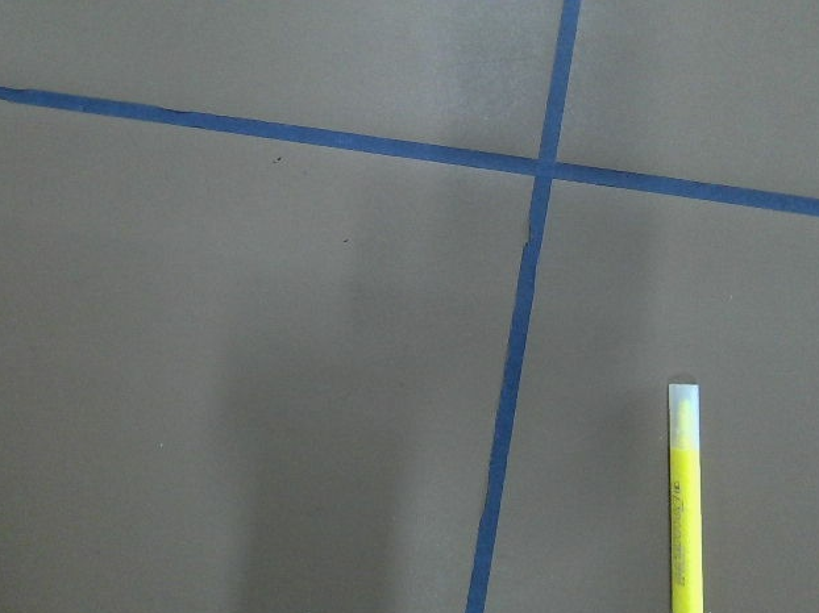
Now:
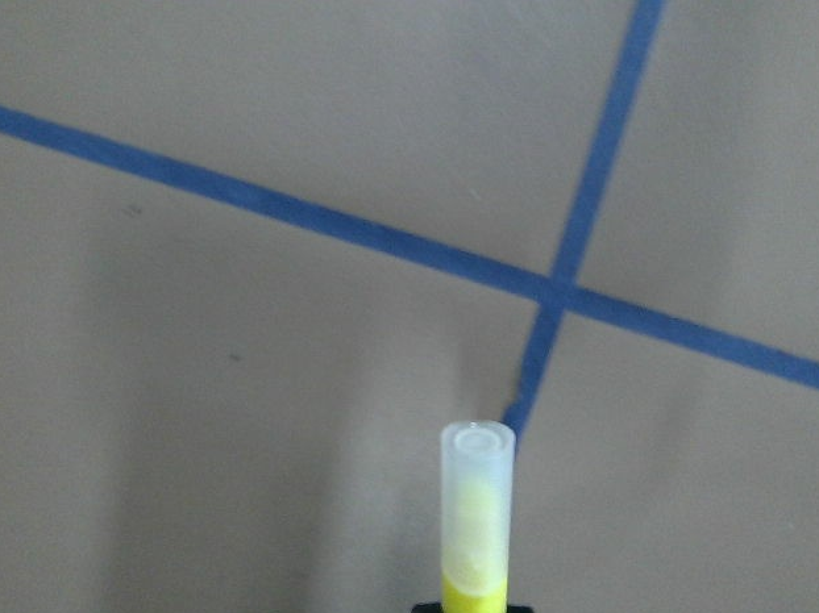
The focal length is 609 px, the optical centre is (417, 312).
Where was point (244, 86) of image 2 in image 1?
[339, 79]
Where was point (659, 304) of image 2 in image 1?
[609, 165]
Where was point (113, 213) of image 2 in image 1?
[267, 163]
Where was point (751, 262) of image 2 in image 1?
[660, 131]
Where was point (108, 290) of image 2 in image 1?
[266, 210]
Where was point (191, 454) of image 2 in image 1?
[326, 308]
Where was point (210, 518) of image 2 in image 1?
[342, 350]
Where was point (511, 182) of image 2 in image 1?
[504, 107]
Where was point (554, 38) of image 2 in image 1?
[516, 25]
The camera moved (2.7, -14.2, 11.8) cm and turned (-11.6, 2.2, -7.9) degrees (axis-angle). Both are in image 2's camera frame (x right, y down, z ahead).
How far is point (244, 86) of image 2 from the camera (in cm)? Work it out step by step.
Same point in image 1: (339, 79)
Lens distortion: small
Corrected for the turn = (339, 79) rotated by (11.6, -2.2, 7.9) degrees = (351, -90)
Shift in y = -90 - 86 = -176 px
Pixels from centre = -90 - 312 = -402 px
Depth = (focal length * move down - pixels from centre * move ahead) / shift = (609 * (-14.2) - (-402) * 11.8) / (-176) = (-8647.8 - (-4743.6)) / (-176) = -3904.2 / (-176) = 22.2 cm
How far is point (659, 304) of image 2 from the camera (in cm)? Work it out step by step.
Same point in image 1: (609, 165)
Lens distortion: small
Corrected for the turn = (609, 165) rotated by (11.6, -2.2, 7.9) degrees = (624, 58)
Shift in y = 58 - 304 = -246 px
Pixels from centre = 58 - 312 = -254 px
Depth = (focal length * move down - pixels from centre * move ahead) / shift = (609 * (-14.2) - (-254) * 11.8) / (-246) = (-8647.8 - (-2997.2)) / (-246) = -5650.6 / (-246) = 23.0 cm
